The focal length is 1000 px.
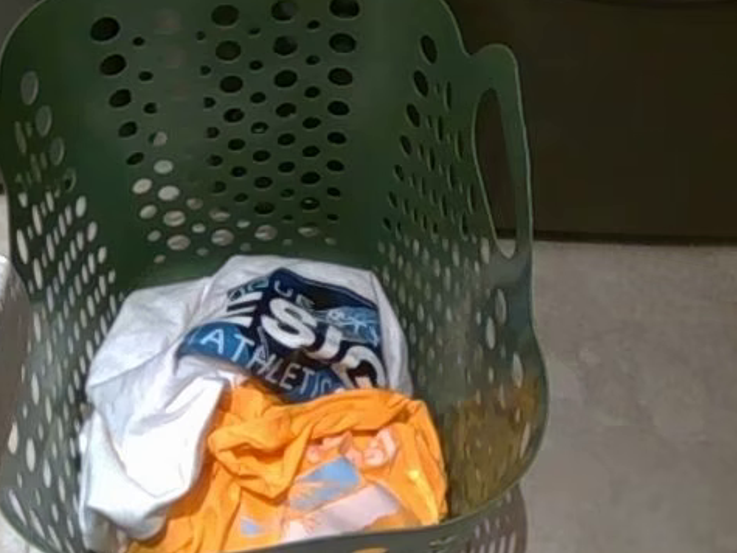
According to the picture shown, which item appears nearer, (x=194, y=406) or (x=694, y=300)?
(x=194, y=406)

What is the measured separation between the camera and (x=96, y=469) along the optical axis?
23.73 inches

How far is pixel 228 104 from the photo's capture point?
72.5cm

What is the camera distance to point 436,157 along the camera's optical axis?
67.3 cm

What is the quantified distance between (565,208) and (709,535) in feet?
0.941

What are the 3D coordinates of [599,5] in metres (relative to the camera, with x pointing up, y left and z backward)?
(0.176, -0.150, -0.672)

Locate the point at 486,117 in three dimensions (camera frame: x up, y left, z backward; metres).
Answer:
(0.094, -0.069, -0.605)

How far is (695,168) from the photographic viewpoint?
32.06 inches

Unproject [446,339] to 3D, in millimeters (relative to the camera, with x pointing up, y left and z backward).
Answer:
(-43, -51, -678)

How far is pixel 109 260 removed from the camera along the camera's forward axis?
0.779 metres

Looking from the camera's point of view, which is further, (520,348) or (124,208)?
(124,208)

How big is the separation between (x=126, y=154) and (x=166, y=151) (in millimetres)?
31

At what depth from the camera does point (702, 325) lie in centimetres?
86.6

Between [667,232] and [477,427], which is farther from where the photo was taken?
[667,232]

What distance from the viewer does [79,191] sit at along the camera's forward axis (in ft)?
2.328

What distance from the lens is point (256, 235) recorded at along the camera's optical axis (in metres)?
0.847

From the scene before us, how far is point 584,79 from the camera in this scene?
732 mm

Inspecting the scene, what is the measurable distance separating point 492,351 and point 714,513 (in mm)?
316

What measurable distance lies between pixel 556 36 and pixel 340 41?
14.7 cm

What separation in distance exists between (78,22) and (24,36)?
0.042 metres

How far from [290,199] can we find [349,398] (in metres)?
0.216
